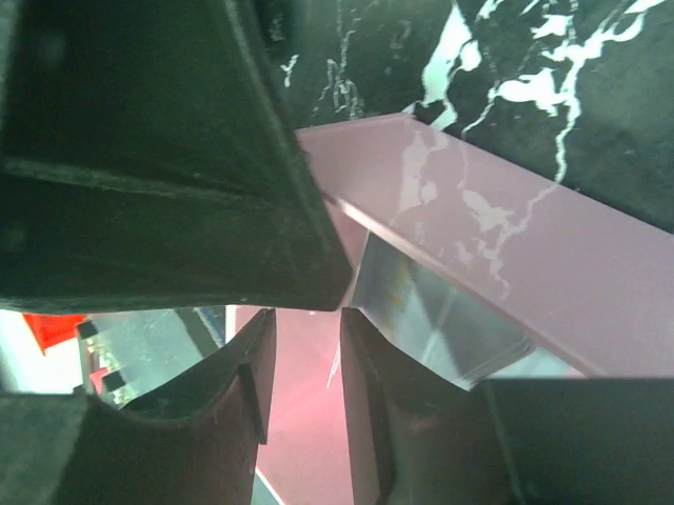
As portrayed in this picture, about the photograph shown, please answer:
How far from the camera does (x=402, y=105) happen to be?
6.77 inches

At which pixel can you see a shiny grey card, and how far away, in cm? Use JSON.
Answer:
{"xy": [424, 310], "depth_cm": 19.3}

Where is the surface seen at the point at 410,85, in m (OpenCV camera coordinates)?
(0.026, -0.060, 0.167)

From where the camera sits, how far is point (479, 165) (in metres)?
0.141

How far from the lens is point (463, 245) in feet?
0.344

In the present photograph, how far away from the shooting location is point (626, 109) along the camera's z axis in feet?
0.402

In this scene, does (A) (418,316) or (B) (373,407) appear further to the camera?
(A) (418,316)

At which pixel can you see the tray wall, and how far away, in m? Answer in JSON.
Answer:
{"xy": [540, 263], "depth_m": 0.104}

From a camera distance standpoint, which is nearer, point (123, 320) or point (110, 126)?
point (110, 126)

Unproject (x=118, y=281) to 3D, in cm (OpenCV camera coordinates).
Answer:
(-4.0, 0.5, 8.1)

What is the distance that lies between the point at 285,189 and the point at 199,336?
1.098 feet

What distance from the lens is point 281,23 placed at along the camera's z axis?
0.672ft

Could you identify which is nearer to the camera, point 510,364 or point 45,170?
point 45,170

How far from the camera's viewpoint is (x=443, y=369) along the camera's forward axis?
19.6 cm

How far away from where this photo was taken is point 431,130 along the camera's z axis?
158mm

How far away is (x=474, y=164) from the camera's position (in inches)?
5.55

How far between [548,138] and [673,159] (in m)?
0.032

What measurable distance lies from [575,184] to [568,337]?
0.221ft

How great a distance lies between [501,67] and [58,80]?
0.403ft
